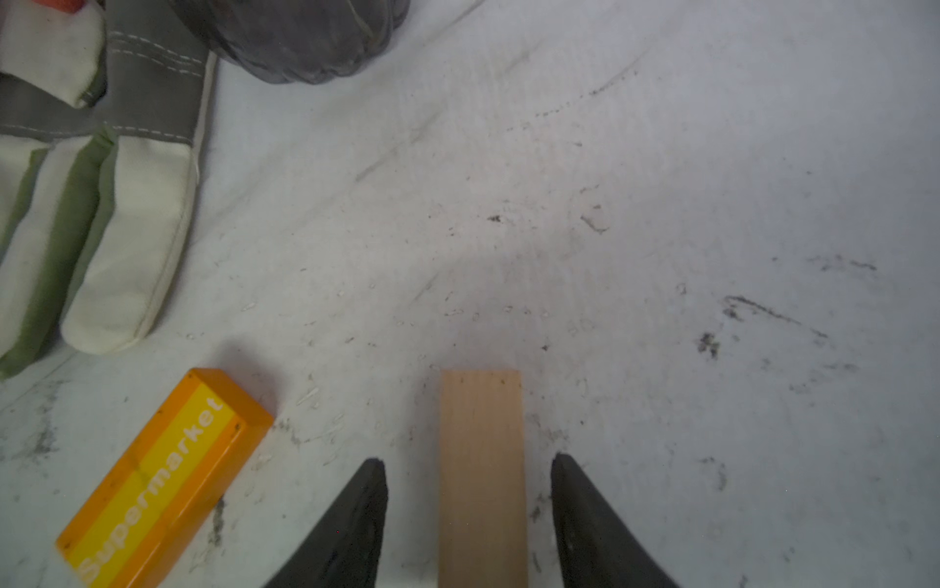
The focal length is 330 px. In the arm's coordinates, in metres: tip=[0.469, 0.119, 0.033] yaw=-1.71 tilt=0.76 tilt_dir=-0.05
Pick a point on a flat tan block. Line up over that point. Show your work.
Flat tan block: pixel (482, 479)
Going straight down, the gripper lands at: (460, 473)
Gap right in the picture: about 0.006 m
Gap up in the picture: about -0.001 m
Picture right, in the arm's axes = (cos(yaw), sin(yaw)) = (cos(-1.71), sin(-1.71)) = (-0.139, -0.990)
Picture up, in the arm's axes = (-sin(yaw), cos(yaw)) = (0.990, -0.139)
Move = gap right * picture right + gap up * picture up = 0.006 * (-0.139, -0.990) + (-0.001) * (0.990, -0.139) = (-0.002, -0.006) m
Goal = tip + move = (0.469, 0.119) + (-0.002, -0.006) = (0.467, 0.113) m
Length of the move = sqrt((-0.002)^2 + (-0.006)^2) = 0.006 m
Lined up before the move (within 0.02 m)? 0.006 < 0.02, so yes
